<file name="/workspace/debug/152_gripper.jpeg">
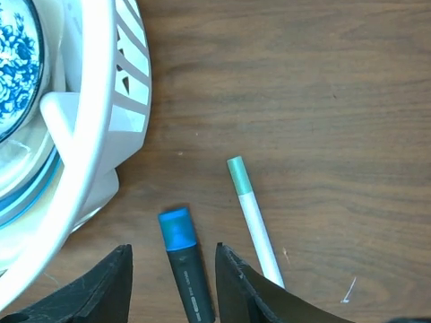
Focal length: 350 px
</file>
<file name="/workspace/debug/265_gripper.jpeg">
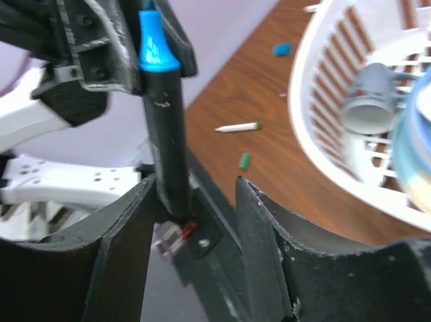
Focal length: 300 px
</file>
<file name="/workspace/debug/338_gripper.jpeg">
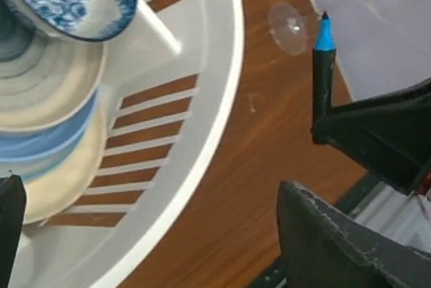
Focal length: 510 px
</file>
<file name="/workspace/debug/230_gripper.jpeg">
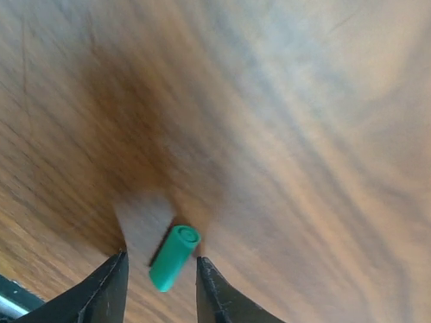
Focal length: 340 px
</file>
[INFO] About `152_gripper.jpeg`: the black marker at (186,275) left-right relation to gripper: Right.
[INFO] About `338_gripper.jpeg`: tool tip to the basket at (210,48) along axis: 22.8 cm.
